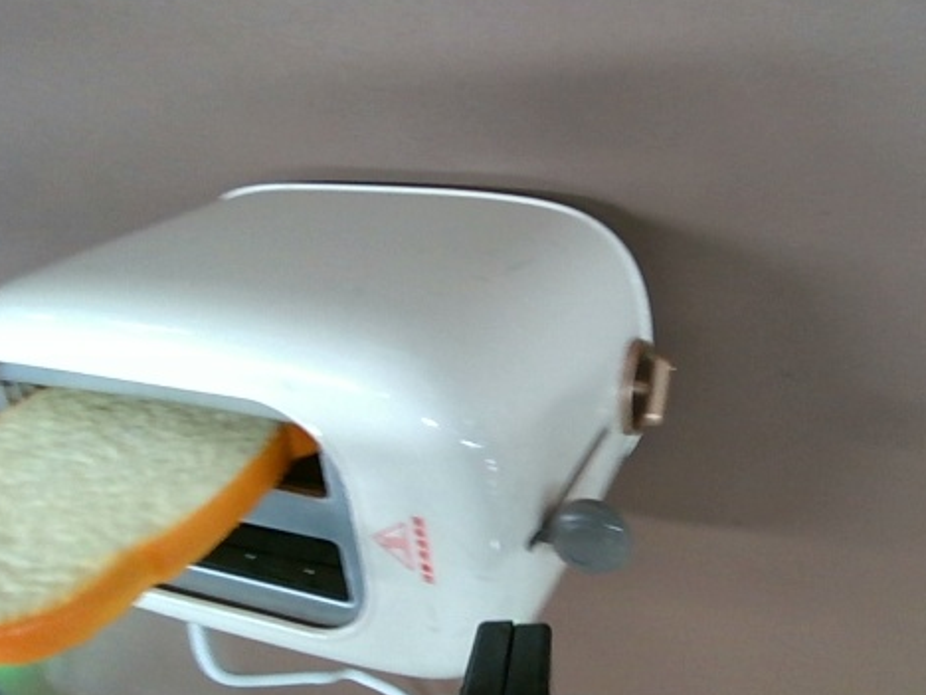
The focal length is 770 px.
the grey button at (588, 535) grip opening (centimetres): 2.4
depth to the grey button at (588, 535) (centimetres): 22.5
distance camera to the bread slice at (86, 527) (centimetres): 21.7
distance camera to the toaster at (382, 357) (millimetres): 208
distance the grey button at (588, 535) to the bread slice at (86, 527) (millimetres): 145
